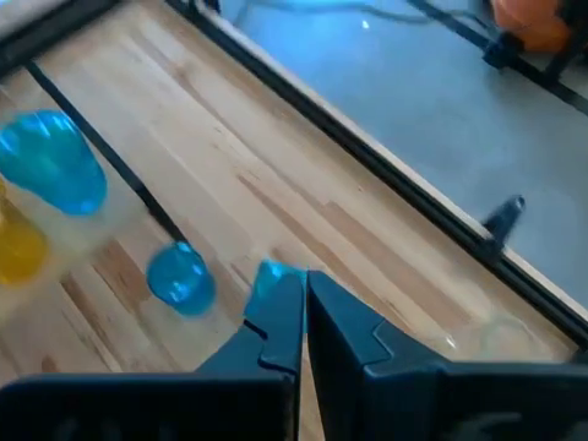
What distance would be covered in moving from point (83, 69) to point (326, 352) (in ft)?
2.30

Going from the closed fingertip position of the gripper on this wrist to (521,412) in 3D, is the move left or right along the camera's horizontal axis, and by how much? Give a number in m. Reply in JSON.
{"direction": "right", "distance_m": 0.018}

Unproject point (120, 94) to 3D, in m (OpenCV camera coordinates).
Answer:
(-0.274, -0.198, 0.604)

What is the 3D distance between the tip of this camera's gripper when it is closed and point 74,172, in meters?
0.28

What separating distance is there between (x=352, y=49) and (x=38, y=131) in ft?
5.53

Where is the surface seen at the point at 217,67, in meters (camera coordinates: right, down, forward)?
(-0.124, -0.245, 0.628)

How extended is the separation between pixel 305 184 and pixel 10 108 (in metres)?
0.48

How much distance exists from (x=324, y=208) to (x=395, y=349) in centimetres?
47.6

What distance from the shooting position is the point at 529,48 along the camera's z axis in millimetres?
1675

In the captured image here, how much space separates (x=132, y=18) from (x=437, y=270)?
0.64m

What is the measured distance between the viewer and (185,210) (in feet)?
1.75

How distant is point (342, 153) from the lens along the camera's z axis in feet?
1.88

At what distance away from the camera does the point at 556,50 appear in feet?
5.44

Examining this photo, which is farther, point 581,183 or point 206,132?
point 581,183

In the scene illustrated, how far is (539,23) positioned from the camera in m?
1.56

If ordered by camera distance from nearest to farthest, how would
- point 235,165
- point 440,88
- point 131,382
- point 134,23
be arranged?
point 131,382
point 235,165
point 134,23
point 440,88

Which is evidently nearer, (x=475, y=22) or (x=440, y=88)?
(x=440, y=88)

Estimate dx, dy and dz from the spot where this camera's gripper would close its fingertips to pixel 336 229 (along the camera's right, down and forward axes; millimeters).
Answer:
(52, -6, 418)

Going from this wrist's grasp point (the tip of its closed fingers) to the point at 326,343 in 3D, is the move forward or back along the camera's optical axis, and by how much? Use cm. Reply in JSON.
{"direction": "back", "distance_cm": 3.1}

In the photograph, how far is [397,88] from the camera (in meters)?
1.69

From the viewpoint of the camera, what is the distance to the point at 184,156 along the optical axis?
0.56m

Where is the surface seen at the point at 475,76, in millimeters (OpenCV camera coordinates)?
(764, -608, 1723)

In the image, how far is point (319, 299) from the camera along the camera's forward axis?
0.09 m

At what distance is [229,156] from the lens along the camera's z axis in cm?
56.6

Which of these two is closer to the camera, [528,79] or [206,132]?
[206,132]

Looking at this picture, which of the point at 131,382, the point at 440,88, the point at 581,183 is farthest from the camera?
the point at 440,88

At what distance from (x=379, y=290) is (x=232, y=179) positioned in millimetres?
245
